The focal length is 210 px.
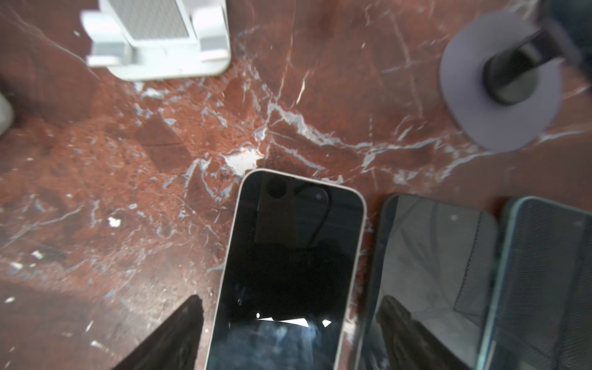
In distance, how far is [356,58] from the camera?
0.424 feet

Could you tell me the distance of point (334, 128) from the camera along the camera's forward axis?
12.7cm

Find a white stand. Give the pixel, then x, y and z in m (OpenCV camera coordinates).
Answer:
[160,42], at (-0.067, -0.070, 0.107)

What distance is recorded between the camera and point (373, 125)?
5.10 inches

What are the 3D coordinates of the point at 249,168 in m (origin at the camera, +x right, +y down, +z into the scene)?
(-0.024, -0.010, 0.123)

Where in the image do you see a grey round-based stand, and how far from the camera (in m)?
[464, 106], 0.133 m

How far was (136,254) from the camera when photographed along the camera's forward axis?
0.117 meters

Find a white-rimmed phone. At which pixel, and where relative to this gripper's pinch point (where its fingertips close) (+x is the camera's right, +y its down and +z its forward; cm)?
(288,271), offset (-0.1, -0.6, 2.1)

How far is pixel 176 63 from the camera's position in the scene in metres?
0.111

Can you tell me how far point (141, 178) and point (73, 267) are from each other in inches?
2.27

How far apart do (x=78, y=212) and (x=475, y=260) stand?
23.0 centimetres

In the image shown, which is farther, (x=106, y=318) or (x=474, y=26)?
(x=474, y=26)

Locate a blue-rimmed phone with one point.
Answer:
(544, 288)

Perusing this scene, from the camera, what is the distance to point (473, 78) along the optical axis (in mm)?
133

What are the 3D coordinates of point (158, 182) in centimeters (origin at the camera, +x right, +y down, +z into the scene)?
(-7.5, -0.2, 11.8)

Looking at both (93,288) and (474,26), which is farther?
(474,26)

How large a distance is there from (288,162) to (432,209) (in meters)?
0.089

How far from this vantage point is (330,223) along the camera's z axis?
0.385ft

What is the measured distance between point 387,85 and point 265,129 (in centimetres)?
8.1

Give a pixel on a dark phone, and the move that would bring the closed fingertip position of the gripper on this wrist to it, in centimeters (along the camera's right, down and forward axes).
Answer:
[429,281], offset (8.2, 0.1, 2.7)

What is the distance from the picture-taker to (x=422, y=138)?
0.132 metres
